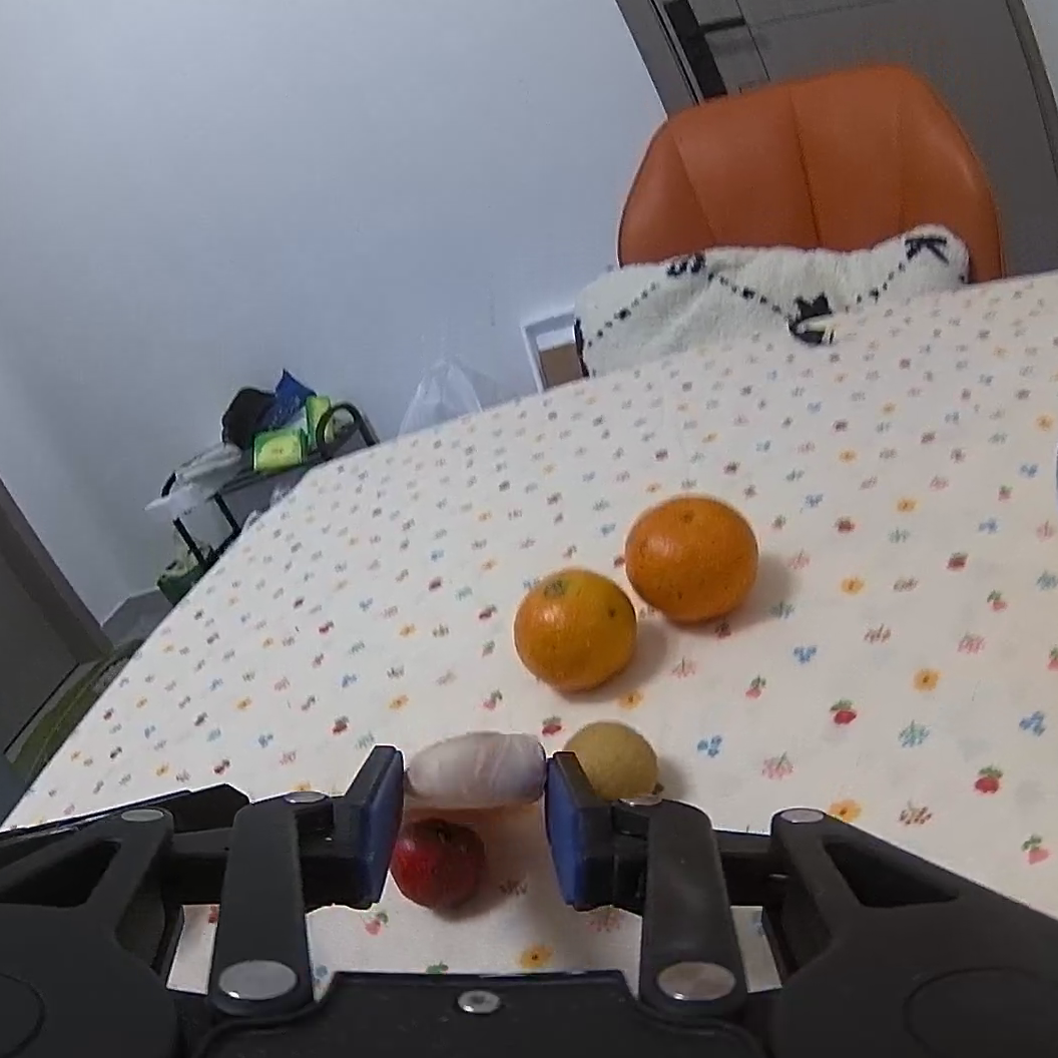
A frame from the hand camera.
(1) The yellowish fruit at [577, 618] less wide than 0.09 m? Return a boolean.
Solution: True
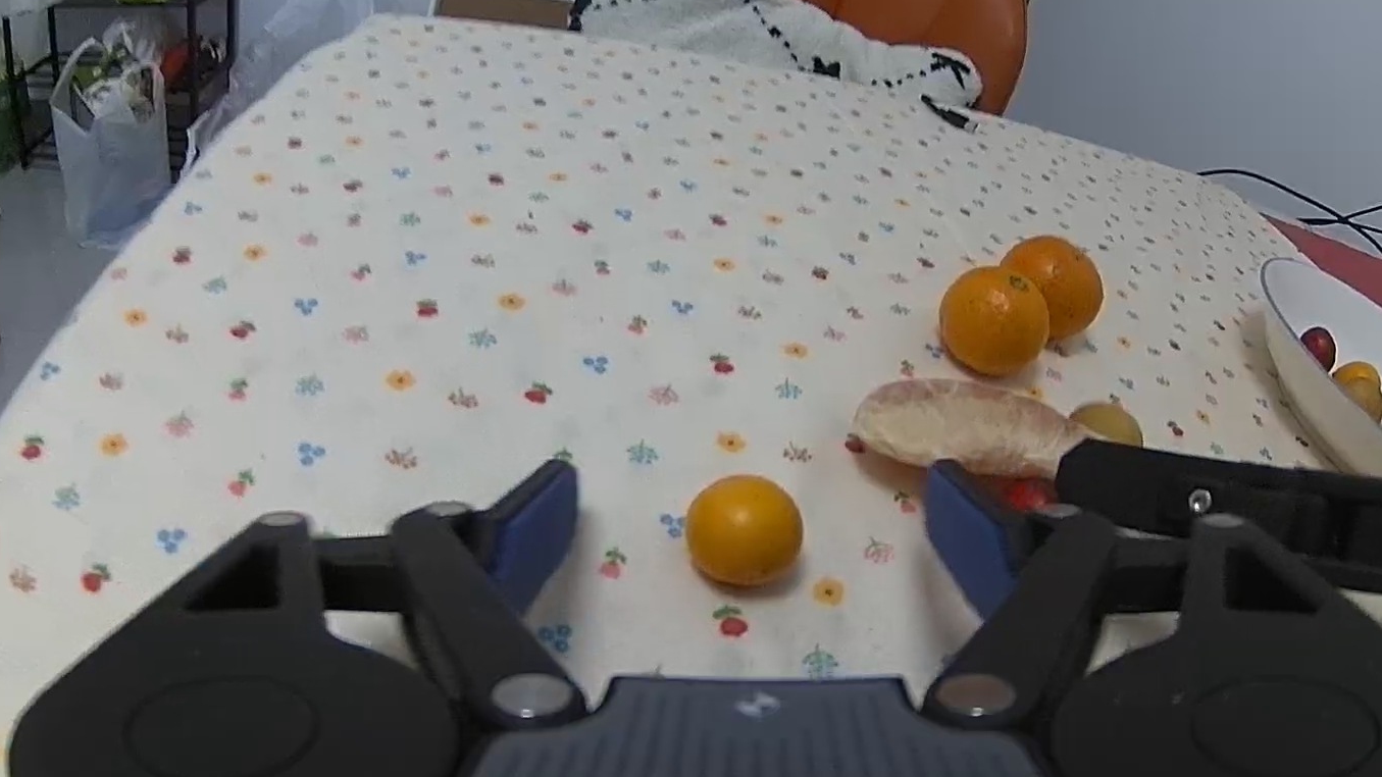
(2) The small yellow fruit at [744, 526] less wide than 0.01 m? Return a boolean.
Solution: False
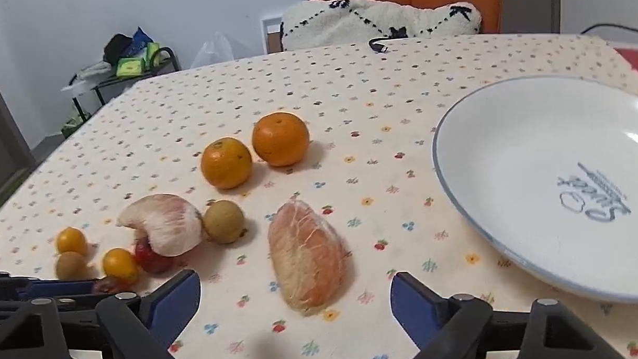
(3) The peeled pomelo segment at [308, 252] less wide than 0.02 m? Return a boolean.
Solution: False
